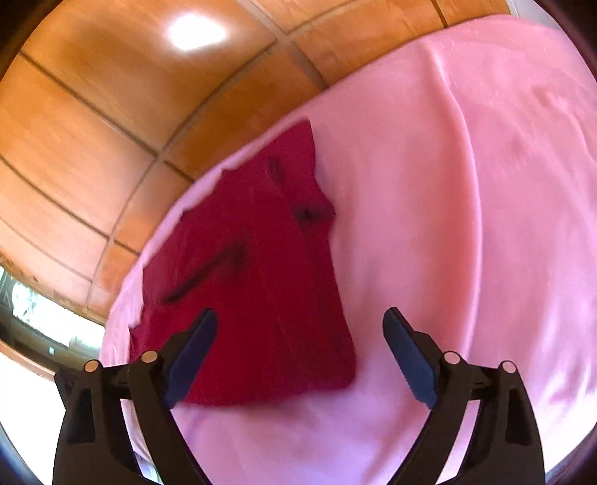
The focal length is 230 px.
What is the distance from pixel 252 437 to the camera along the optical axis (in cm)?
14.3

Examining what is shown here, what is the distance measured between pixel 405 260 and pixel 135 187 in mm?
669

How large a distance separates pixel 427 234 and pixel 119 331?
2.526 ft

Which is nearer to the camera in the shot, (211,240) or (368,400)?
(368,400)

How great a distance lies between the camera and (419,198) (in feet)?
0.51

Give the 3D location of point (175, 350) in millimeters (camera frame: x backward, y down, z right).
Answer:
(-75, 40, -48)

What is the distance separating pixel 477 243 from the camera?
0.375 feet

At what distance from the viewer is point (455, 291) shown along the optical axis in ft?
0.37

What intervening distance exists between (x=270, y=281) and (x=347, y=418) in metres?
0.13

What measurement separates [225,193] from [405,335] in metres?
0.31

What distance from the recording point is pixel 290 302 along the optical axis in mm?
180

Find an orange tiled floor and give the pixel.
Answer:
[93, 112]

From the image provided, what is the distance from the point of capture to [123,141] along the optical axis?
1.319ft

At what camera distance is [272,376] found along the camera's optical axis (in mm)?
158

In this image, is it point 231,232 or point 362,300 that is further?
point 231,232

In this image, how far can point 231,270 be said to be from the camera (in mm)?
240

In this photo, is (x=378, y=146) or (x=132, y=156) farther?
(x=132, y=156)

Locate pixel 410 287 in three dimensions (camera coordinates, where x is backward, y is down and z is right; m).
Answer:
(-0.132, 0.024, 0.071)
